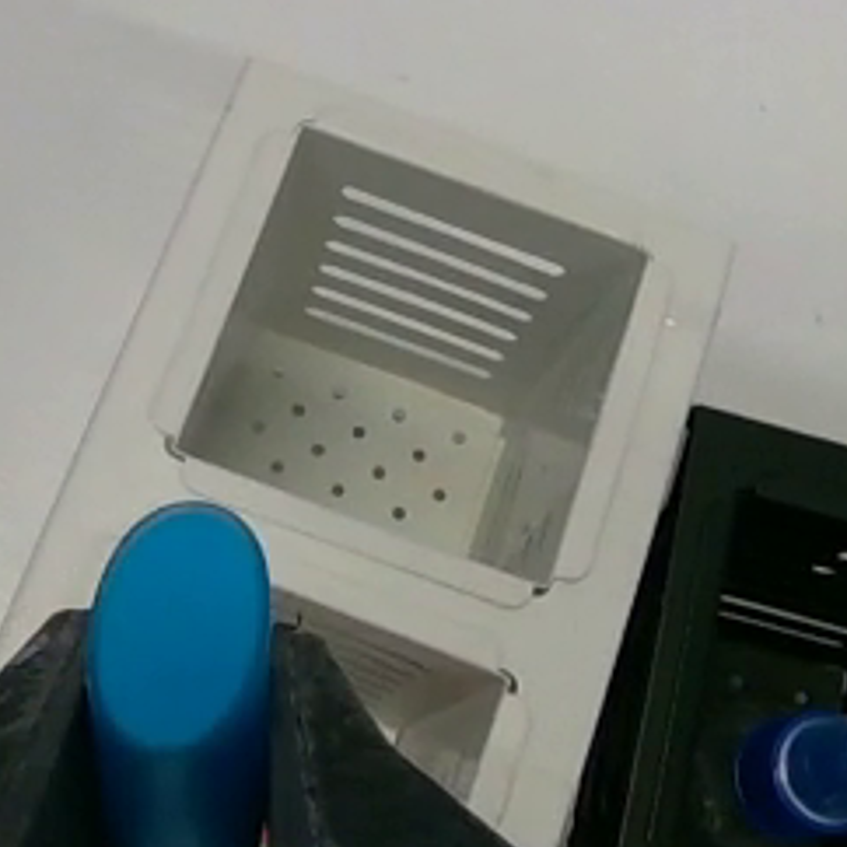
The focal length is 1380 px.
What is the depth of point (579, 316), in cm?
30.5
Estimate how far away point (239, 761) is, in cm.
10.3
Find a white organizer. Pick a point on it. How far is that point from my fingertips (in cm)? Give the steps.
Where the fingertips would meet: at (185, 660), depth ~ 14.9 cm
White organizer: at (418, 351), depth ~ 35.3 cm
Ahead = object depth - fingertip depth = 35.3 - 14.9 = 20.4 cm
Right of the fingertips ~ 5.1 cm
Down from the fingertips ~ -5.6 cm
Distance = sqrt(ahead**2 + right**2 + down**2) = sqrt(20.4**2 + 5.1**2 + (-5.6)**2) = 21.8 cm
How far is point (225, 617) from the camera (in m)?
0.122
